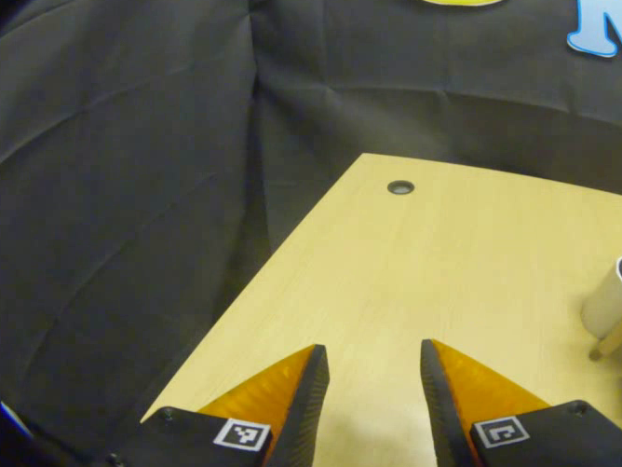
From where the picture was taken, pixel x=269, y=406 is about 94 millimetres away.
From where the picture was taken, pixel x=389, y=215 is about 576 millimetres away.
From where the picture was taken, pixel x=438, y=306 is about 384 millimetres away.
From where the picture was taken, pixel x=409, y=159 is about 771 millimetres away.
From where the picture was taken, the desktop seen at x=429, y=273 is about 437 millimetres away.
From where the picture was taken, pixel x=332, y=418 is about 281 millimetres away.
